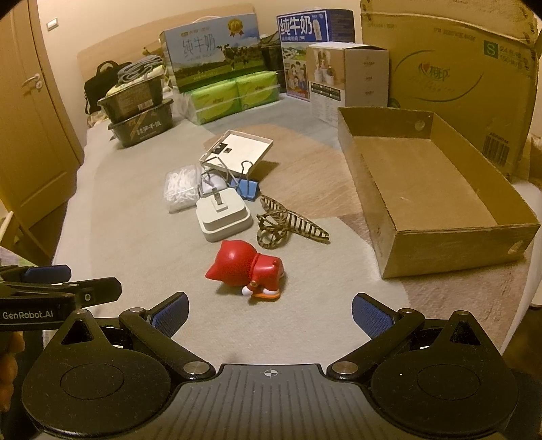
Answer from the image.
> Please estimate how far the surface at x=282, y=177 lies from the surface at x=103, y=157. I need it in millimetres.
585 millimetres.
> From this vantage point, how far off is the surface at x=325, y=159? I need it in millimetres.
413 millimetres.
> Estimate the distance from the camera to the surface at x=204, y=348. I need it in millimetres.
213 millimetres.
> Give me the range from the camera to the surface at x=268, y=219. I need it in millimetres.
323 millimetres.
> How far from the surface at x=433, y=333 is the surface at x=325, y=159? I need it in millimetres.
379 millimetres.
